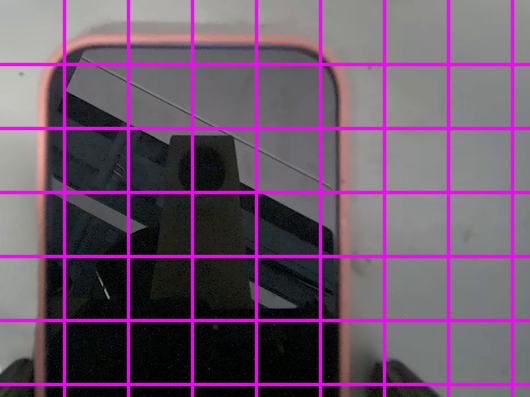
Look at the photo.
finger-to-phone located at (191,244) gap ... 35 millimetres
